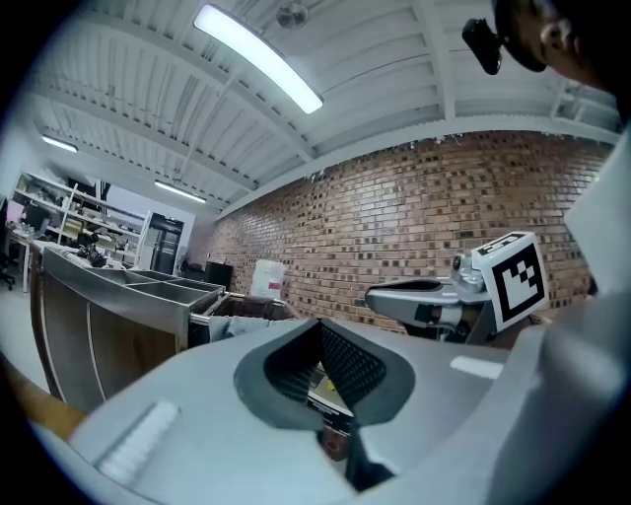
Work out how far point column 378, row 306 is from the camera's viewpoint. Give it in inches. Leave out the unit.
7.4
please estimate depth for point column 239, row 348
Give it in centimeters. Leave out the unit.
6.2
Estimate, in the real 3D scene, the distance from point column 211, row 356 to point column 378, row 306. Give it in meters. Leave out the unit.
0.194
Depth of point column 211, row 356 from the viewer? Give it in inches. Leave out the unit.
2.0
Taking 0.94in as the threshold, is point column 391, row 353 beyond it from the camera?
yes
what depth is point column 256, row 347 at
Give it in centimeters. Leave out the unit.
6.4
